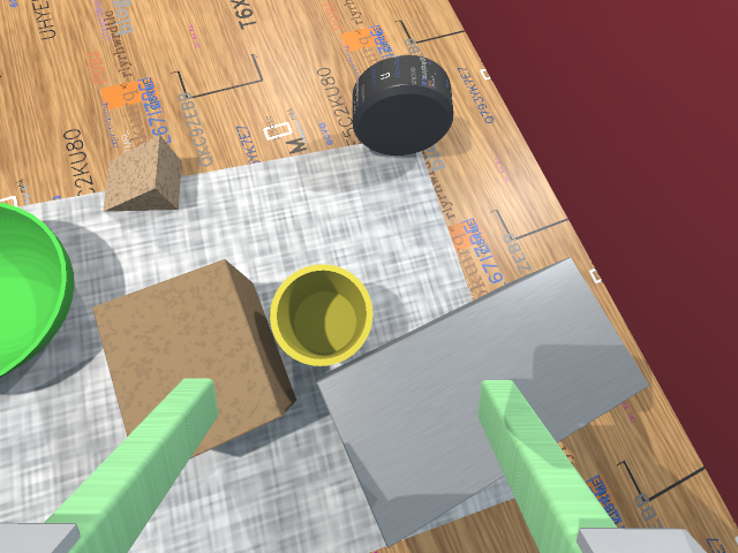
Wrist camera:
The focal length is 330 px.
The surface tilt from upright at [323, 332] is 90 degrees.
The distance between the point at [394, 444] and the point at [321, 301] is 0.127 m.
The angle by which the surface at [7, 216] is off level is 67 degrees.
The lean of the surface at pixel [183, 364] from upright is 90 degrees.
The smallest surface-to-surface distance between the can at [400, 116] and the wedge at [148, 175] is 0.155 m.
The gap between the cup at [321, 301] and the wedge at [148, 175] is 0.131 m.
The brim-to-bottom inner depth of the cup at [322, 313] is 0.055 m.
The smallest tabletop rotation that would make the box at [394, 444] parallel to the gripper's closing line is 26 degrees.
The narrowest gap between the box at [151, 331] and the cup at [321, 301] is 0.010 m.
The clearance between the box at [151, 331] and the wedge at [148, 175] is 0.087 m.
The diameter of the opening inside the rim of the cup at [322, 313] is 0.058 m.
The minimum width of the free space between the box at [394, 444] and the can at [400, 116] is 0.140 m.
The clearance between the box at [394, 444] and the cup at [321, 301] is 0.004 m.
